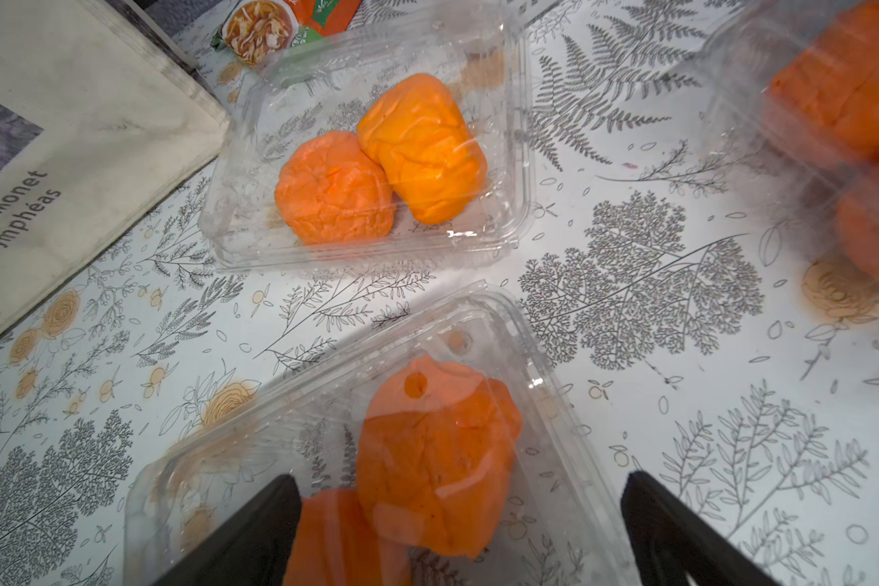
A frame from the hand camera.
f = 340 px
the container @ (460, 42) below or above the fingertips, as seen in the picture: Above.
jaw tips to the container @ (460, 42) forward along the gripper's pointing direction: 26 cm.
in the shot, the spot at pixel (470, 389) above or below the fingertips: Above.
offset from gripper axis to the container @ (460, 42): Right by 0 cm, then up by 14 cm.
